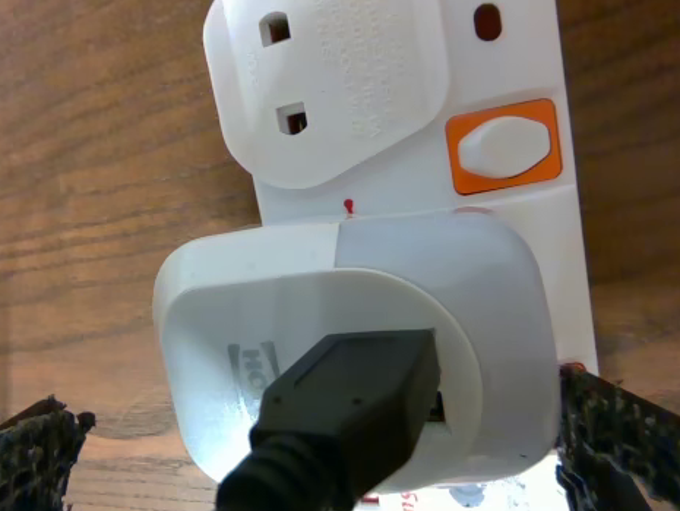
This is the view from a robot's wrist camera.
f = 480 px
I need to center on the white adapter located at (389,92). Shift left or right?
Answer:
That's right.
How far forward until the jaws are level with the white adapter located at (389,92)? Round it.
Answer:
2 cm forward.
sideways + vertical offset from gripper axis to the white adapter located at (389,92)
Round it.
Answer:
You'd move 2 cm right and 6 cm up.
